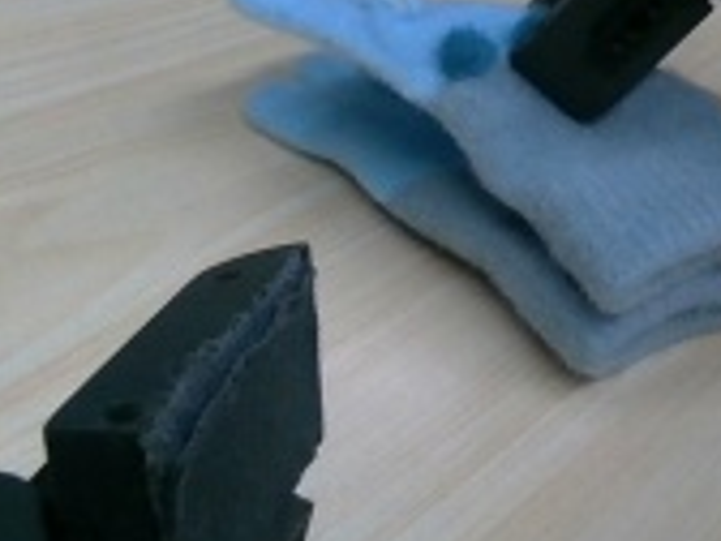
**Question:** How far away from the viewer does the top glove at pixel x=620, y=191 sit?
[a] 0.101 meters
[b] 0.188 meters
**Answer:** b

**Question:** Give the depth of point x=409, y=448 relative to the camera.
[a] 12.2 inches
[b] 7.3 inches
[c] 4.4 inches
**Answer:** b

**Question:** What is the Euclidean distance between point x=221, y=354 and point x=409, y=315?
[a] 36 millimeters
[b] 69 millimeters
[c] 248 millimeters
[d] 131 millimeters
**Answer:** d

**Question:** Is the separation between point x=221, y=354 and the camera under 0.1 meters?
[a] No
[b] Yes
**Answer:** b

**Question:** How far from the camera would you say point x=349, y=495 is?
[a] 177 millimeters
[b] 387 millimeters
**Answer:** a

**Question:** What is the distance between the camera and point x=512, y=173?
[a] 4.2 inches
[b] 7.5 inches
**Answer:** b

